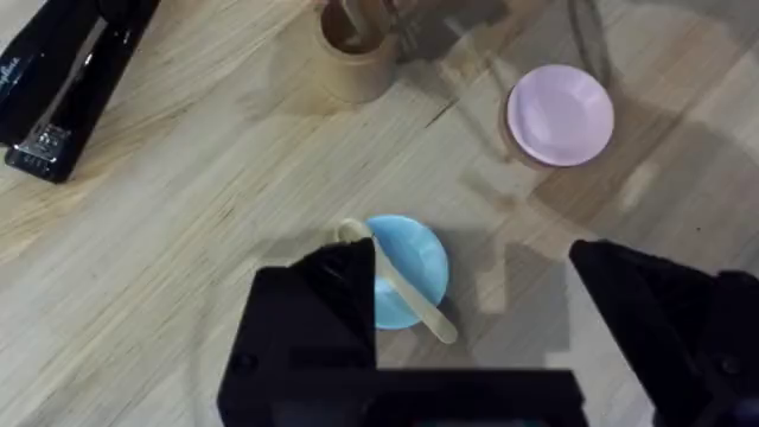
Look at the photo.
narrower than 10 centimeters, the pink plate at (559, 115)? Yes
Please estimate how far the container at (354, 62) lies from the light-blue plate at (414, 256). Answer in centimetres. No need to be exact. Number only. 14
